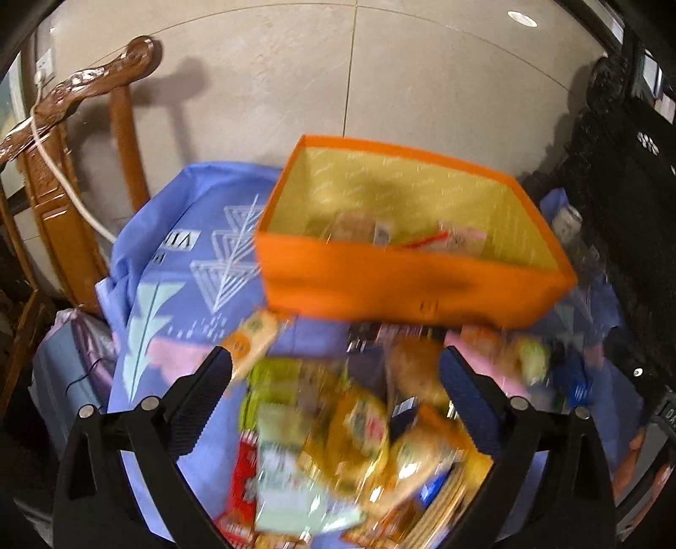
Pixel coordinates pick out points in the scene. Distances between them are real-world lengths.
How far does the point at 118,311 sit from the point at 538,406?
1.920ft

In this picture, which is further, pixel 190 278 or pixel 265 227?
pixel 190 278

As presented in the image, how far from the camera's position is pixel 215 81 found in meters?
0.297

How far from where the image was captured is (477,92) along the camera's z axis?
1.057 ft

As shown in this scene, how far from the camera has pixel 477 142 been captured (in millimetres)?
405

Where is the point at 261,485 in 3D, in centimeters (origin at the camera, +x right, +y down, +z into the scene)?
(-5.2, 14.8, 13.6)

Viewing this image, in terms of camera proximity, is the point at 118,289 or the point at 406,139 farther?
the point at 406,139

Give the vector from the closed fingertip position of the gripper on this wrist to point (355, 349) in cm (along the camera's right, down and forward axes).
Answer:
(2.1, 3.8, 12.7)

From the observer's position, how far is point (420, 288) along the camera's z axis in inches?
8.58

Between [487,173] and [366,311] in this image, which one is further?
[487,173]

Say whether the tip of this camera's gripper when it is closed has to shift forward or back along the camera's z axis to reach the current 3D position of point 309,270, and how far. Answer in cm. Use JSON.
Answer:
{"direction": "forward", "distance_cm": 8.1}

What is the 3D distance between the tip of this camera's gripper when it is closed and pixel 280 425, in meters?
0.096

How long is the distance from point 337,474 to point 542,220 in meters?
0.359

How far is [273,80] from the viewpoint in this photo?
316 mm

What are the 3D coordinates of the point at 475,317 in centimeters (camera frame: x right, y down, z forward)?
(15.3, 4.3, 25.0)

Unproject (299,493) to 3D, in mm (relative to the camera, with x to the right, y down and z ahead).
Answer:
(-25, 152, 135)

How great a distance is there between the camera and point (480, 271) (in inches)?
7.56

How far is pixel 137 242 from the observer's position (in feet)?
0.927

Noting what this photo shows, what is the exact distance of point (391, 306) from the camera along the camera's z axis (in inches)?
9.61

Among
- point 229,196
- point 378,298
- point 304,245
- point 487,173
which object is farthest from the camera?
point 229,196

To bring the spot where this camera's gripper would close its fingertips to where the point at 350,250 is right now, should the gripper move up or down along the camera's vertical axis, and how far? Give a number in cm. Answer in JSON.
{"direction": "up", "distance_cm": 5.5}

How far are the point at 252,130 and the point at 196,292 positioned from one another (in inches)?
11.48

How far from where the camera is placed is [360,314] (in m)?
0.261

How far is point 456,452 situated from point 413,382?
0.070m

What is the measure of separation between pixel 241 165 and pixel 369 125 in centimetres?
23.3

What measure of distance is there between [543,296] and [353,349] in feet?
0.707

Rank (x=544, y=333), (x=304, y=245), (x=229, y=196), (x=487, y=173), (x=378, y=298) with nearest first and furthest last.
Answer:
(x=304, y=245) < (x=378, y=298) < (x=544, y=333) < (x=487, y=173) < (x=229, y=196)
